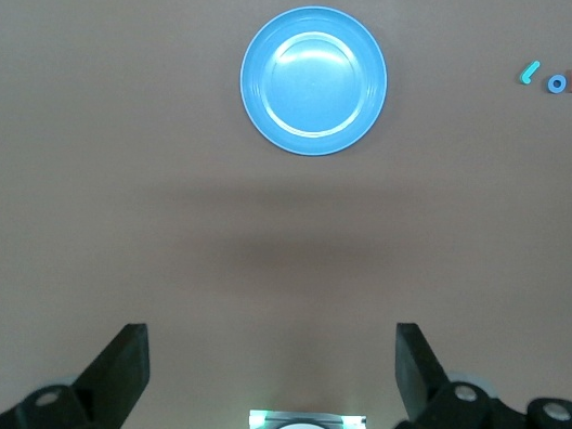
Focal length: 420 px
### Does the blue plate at x=312, y=81 fit in 30 centimeters of space side to side?
[A] Yes
[B] No
[A]

